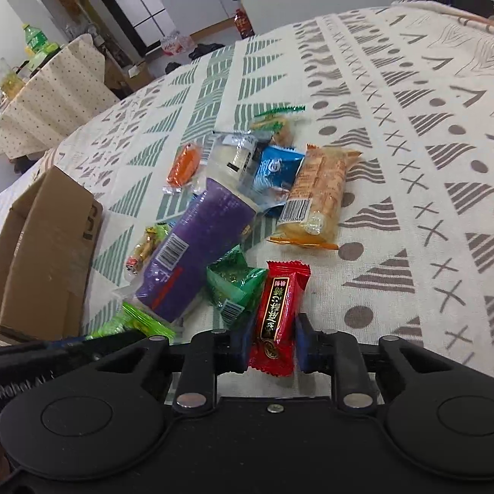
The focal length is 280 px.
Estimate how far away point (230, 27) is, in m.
1.937
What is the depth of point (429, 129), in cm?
21.4
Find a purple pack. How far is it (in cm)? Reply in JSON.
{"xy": [213, 224], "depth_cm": 19.1}
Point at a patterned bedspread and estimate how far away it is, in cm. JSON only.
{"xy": [452, 258], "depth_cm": 15.9}
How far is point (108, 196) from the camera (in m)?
0.346
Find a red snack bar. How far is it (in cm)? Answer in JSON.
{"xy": [287, 278], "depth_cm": 14.6}
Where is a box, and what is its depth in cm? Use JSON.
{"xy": [32, 297], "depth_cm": 19.1}
